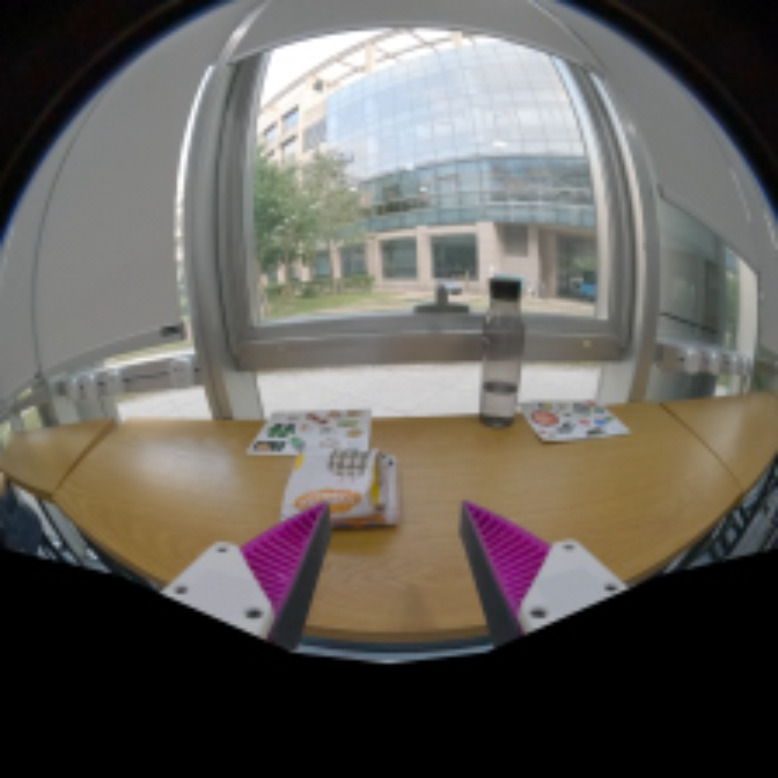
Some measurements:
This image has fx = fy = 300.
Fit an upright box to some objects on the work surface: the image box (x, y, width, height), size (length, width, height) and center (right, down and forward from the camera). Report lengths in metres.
- white snack bag: [281, 448, 118, 80], [0.140, 0.110, 0.044], [-0.059, 0.127, 0.361] m

